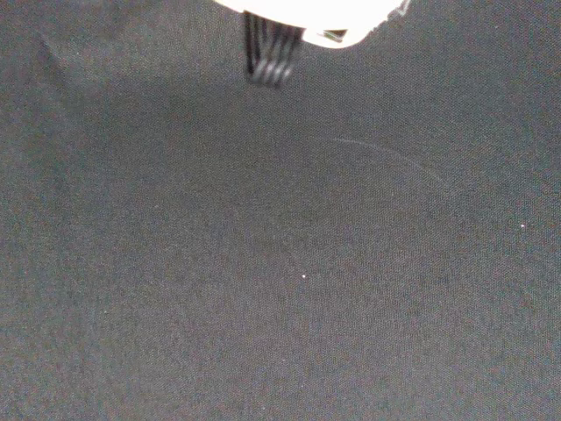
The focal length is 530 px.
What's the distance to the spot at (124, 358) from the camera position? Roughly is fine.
24 centimeters or so.

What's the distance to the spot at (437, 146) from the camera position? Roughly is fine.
22 centimeters or so.

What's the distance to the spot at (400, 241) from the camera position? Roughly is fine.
23 centimeters or so.

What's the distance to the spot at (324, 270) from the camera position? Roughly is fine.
23 centimeters or so.

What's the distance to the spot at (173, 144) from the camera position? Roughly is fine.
23 centimeters or so.

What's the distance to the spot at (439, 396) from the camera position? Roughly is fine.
24 centimeters or so.

